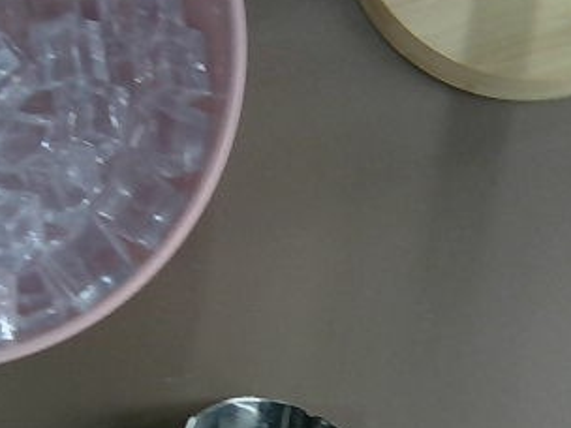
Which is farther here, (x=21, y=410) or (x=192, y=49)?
(x=21, y=410)

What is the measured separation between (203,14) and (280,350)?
134mm

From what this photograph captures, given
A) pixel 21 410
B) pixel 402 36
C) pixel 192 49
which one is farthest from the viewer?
pixel 402 36

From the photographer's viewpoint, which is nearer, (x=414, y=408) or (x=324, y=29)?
(x=414, y=408)

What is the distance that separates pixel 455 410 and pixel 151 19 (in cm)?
19.3

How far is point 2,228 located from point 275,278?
4.34 inches

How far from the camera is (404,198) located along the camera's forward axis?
14.33 inches

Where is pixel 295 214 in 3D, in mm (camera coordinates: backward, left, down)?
(-360, -4, 1)

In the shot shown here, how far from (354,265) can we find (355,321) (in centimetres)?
2.3

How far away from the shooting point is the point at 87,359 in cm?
34.6

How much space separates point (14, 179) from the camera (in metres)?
0.31

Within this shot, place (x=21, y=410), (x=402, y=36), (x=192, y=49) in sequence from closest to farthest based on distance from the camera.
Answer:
1. (x=192, y=49)
2. (x=21, y=410)
3. (x=402, y=36)

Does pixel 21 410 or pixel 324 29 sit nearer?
pixel 21 410

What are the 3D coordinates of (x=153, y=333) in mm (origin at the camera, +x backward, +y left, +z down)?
(-349, 54, 49)

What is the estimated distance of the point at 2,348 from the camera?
27.3 cm

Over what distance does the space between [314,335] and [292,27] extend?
0.13 metres

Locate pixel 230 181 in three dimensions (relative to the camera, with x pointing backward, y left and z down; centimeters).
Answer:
(-36.1, 2.3, -1.3)

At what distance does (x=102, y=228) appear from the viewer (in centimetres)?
30.8

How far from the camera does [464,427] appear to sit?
0.35 metres

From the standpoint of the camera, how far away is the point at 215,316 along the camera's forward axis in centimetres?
35.2

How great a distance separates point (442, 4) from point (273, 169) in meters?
0.10

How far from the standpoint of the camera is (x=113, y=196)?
0.31m

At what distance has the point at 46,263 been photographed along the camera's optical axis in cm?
30.6
